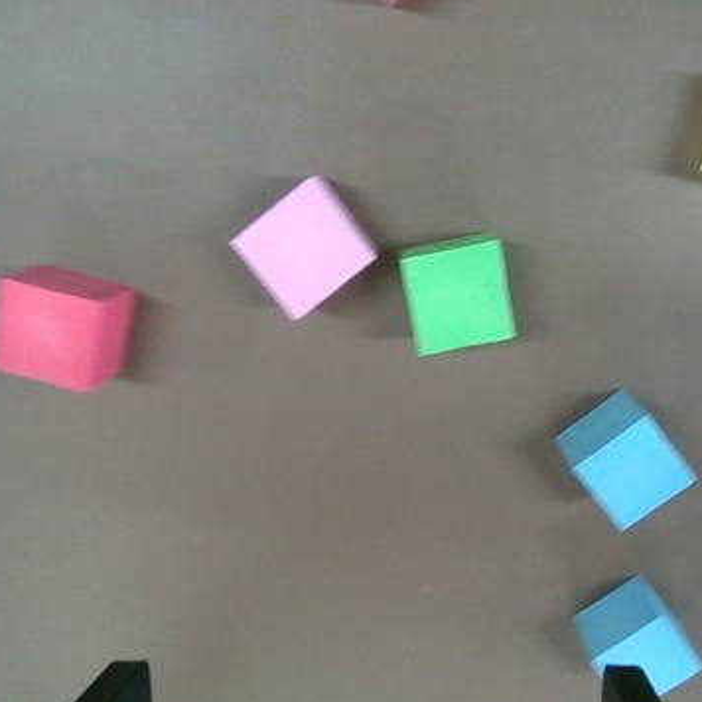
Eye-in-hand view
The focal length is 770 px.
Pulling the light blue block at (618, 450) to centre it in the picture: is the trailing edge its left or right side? right
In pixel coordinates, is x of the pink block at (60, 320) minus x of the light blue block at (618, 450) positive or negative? negative
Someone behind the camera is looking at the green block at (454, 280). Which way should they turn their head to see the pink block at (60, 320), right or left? left
